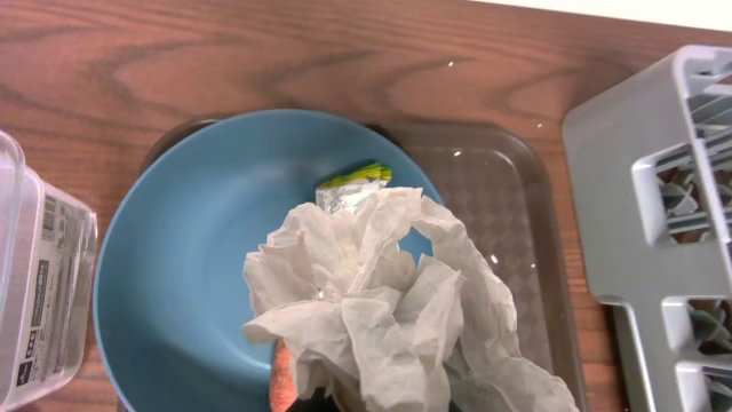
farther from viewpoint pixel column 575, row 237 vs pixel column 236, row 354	pixel column 575, row 237
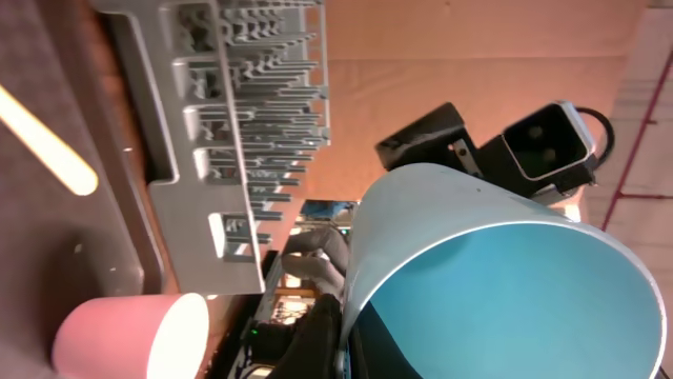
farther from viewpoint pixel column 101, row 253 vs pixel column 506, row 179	pixel column 101, row 253
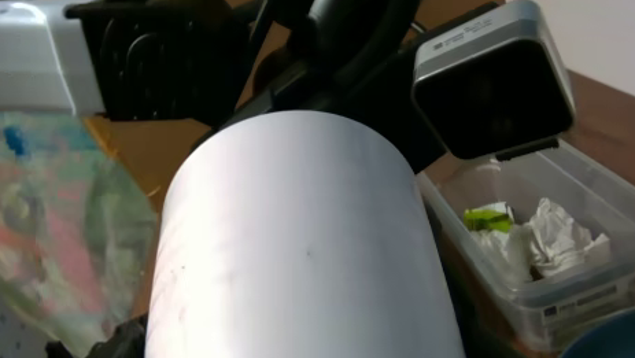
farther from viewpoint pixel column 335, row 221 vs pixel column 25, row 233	pixel column 25, row 233
